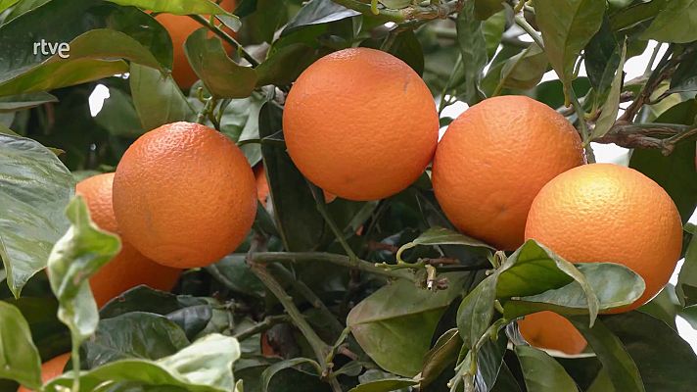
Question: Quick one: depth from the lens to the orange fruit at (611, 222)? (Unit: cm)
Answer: 64.2

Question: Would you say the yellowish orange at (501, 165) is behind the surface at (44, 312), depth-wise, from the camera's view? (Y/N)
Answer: N.

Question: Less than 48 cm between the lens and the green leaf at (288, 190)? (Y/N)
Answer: N.

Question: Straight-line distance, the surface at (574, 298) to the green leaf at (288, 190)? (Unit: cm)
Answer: 23.5

